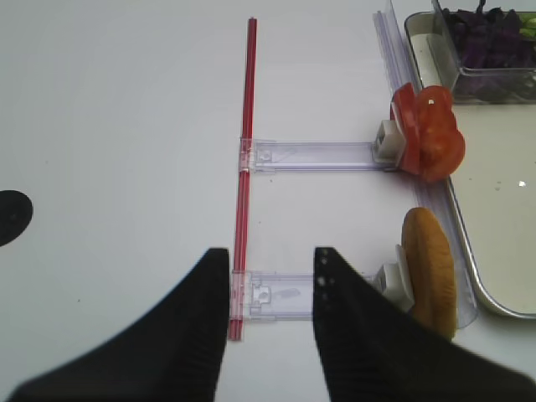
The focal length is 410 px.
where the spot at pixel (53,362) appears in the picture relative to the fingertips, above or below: Below.
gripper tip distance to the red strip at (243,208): 10.2 inches.
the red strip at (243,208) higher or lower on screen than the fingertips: Higher.
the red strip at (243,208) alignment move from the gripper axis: Left by 0.9 inches and down by 3.6 inches.
